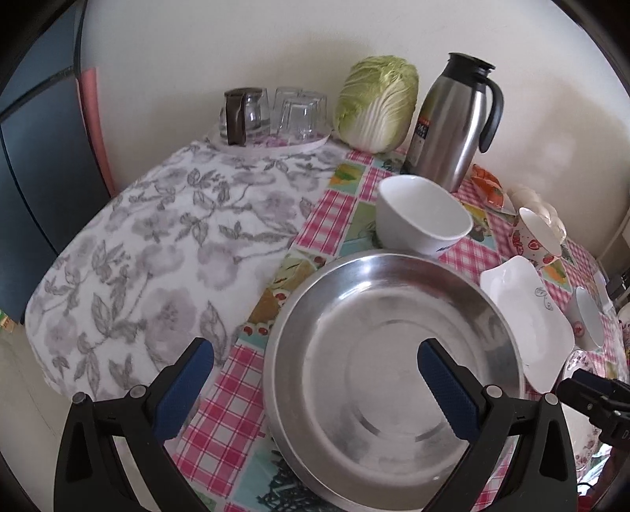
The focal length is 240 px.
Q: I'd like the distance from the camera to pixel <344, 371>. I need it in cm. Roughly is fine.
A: Roughly 18 centimetres.
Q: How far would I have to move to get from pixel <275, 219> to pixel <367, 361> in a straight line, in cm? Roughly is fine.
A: Roughly 19 centimetres.
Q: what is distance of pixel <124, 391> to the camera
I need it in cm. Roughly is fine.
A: Roughly 14 centimetres.
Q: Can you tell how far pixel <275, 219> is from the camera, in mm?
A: Roughly 283 millimetres.
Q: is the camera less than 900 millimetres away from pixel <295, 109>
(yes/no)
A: Yes.
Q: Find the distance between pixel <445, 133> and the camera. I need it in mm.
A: Roughly 319 millimetres.
